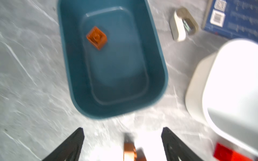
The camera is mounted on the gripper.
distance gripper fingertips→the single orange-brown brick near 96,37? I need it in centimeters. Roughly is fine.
19 centimeters.

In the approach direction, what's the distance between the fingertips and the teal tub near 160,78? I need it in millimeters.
84 millimeters or so.

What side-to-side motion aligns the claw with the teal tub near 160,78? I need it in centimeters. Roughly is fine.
Close to 7 centimeters to the right.

